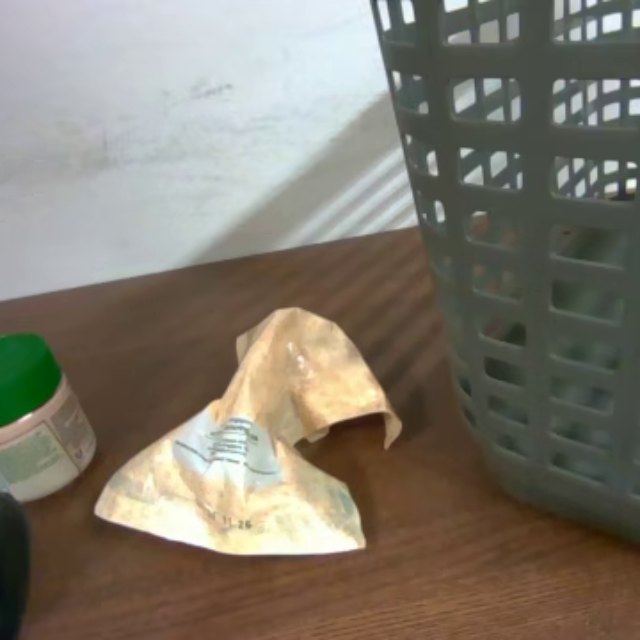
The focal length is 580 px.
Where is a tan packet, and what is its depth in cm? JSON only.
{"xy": [217, 489], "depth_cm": 27.8}
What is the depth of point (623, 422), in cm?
22.9
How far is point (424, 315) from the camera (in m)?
0.478
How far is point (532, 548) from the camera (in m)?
0.283
